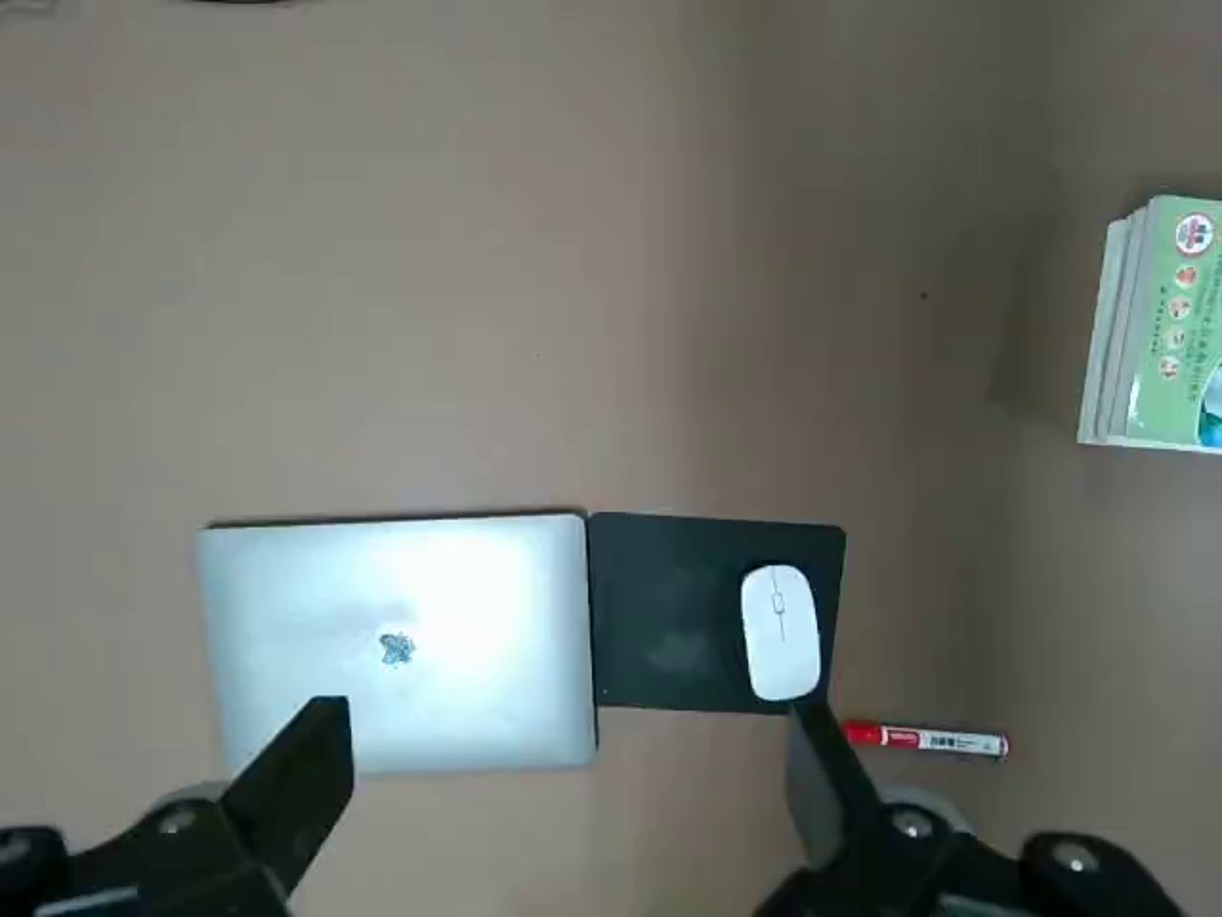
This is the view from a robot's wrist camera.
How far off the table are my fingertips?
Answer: about 17 inches
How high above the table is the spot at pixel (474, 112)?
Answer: about 0 inches
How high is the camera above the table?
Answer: about 23 inches
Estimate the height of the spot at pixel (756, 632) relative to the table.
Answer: about 1 inch
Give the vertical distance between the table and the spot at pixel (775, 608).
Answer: about 1 inch
